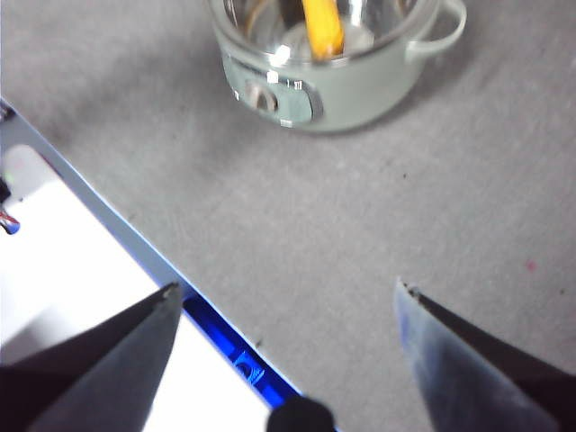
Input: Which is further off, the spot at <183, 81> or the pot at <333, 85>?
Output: spot at <183, 81>
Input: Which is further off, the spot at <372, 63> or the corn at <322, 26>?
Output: corn at <322, 26>
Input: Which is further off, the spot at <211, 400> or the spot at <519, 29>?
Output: spot at <519, 29>
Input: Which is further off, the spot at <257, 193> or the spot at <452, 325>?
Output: spot at <257, 193>
